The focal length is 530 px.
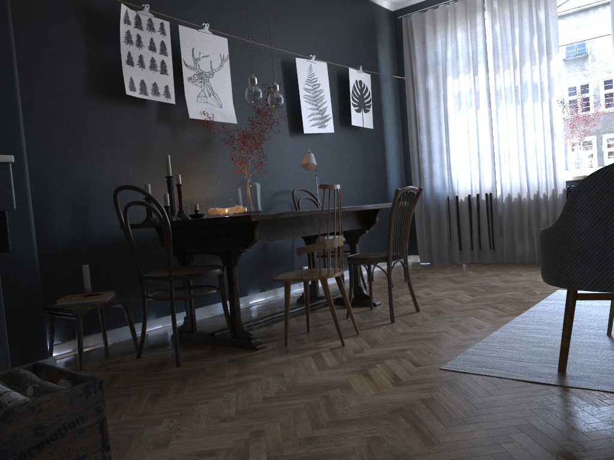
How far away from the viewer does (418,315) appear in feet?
11.0

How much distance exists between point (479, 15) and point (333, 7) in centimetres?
152

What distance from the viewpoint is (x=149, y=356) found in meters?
2.89

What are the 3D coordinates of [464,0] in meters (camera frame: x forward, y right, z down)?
(5.50, 1.63, -2.46)

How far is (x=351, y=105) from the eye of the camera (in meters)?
5.28

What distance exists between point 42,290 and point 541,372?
8.48 ft

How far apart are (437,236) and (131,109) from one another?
3.70m

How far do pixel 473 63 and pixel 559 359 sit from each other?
13.5 feet

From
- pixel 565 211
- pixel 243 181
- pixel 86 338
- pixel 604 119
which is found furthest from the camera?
pixel 604 119

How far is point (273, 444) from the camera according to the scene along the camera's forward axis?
1.67 metres

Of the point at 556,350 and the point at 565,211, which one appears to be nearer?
the point at 565,211

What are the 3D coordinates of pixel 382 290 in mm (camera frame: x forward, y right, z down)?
(4426, 631, 436)

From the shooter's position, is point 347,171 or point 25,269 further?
point 347,171

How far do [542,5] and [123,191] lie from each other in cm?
426

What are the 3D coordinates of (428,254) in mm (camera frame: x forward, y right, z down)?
(6048, 1381, 186)

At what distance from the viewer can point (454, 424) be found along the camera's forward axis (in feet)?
5.60

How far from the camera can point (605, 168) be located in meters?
1.78

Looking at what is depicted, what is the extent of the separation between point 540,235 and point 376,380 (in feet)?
2.92

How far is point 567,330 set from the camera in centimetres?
209

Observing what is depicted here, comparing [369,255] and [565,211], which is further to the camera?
[369,255]

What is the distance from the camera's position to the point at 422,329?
9.86 ft

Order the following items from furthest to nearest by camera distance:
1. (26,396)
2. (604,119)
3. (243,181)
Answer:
(604,119), (243,181), (26,396)

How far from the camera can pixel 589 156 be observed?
17.3 feet
